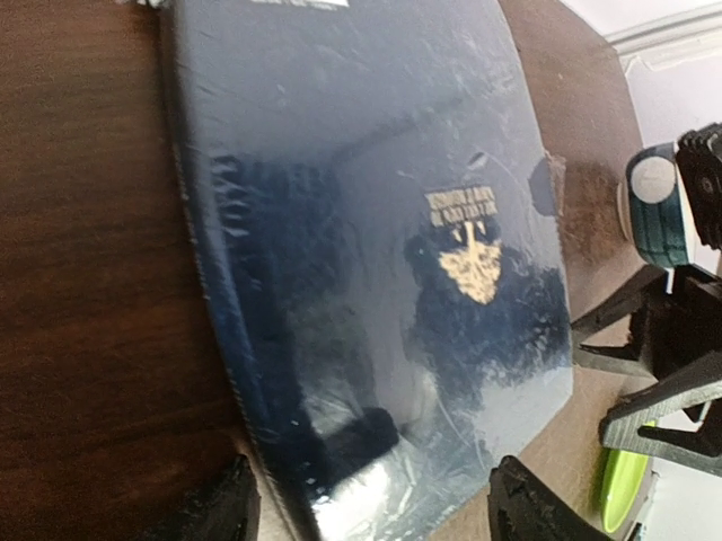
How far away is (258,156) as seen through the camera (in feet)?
0.262

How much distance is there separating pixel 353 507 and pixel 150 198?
0.322 feet

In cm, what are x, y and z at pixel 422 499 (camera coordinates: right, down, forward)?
(1.7, 7.0, 10.7)

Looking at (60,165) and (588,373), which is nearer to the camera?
(60,165)

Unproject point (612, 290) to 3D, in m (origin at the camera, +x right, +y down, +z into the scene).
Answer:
(0.197, 0.007, 0.267)

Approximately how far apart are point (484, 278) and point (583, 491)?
255mm

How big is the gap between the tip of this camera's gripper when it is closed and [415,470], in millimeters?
18

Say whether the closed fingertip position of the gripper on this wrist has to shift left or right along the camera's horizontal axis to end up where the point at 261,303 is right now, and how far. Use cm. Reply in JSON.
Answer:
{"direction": "left", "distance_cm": 2.5}

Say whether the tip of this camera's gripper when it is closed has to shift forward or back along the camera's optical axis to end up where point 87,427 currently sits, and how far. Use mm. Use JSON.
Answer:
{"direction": "back", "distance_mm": 22}

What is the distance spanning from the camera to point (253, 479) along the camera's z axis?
0.299 ft

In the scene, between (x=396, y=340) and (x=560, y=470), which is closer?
(x=396, y=340)

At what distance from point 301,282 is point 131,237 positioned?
0.045 meters

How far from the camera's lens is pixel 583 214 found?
0.762 feet

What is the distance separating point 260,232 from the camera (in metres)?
0.081

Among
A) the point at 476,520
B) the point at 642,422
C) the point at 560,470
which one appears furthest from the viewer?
the point at 560,470

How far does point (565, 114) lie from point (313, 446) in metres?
0.261

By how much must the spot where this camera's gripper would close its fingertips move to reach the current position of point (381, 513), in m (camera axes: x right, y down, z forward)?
(0.002, 0.015, 0.005)

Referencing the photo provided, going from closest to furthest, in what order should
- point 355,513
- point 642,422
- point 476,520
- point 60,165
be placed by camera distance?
point 60,165
point 355,513
point 642,422
point 476,520

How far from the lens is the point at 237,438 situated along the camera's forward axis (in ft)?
0.313

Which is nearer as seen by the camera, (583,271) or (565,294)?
(565,294)

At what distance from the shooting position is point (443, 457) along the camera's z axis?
11.3 cm

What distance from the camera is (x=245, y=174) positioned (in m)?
0.078

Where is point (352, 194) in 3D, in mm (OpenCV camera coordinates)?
(-4, -22, 94)

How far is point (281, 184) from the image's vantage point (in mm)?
83

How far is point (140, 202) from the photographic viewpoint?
0.269 feet

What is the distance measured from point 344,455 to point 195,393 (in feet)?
0.138
